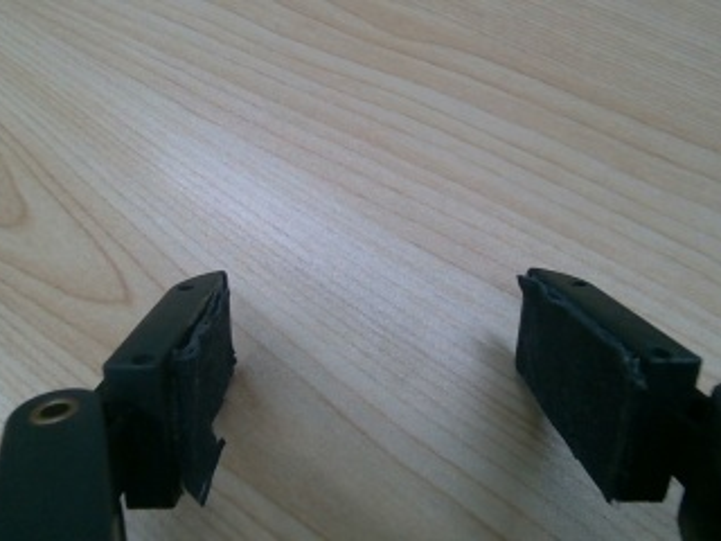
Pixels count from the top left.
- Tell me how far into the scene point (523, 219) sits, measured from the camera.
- 12.9 cm
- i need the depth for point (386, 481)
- 9.5 cm
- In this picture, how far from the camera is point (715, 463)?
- 5.7 cm
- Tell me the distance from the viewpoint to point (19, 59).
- 15.5 cm
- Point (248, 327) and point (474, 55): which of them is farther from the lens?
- point (474, 55)
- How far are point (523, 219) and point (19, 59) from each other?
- 16.7 cm
